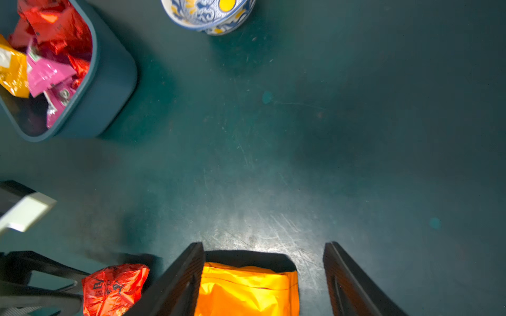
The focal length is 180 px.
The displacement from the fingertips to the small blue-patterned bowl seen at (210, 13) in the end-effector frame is six centimetres left, fourteen centimetres up and twenty-two centimetres forward.
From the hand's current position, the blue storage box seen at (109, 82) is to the left.
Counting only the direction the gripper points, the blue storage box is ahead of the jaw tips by eighteen centimetres.
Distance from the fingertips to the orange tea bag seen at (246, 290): thirteen centimetres.
